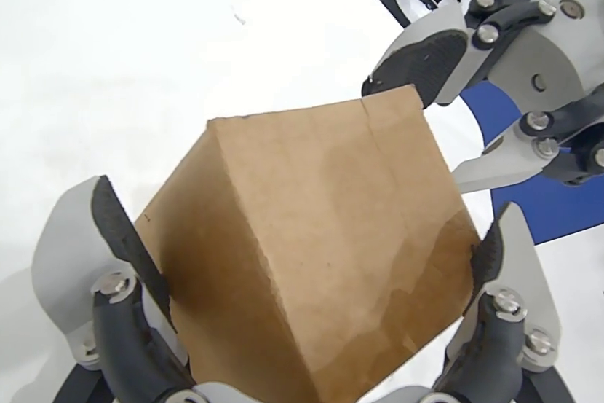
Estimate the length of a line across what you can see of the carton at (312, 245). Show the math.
True size ≈ 7.8 cm
Endpoints: (261, 114), (369, 390)
Size in the image = √((369 − 261)² + (390 − 114)²) = 296 px
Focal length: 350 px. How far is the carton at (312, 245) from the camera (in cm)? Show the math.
Depth = focal length × true size / size in the image = 350 × 7.8 / 296 = 9.2 cm
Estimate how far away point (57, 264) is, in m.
0.08
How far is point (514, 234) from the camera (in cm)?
10.3
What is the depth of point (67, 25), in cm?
16.2
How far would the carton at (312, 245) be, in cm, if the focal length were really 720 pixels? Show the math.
Depth = focal length × true size / size in the image = 720 × 7.8 / 296 = 19.0 cm
